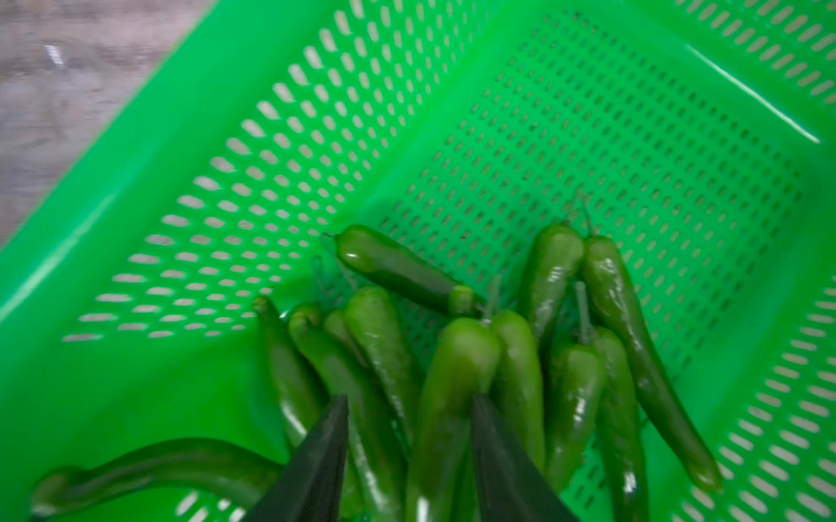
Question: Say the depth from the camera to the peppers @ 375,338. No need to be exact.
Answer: ~12 cm

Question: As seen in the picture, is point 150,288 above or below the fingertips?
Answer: above

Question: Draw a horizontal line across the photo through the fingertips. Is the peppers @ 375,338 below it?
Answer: no

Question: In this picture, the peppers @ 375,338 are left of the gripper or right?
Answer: left

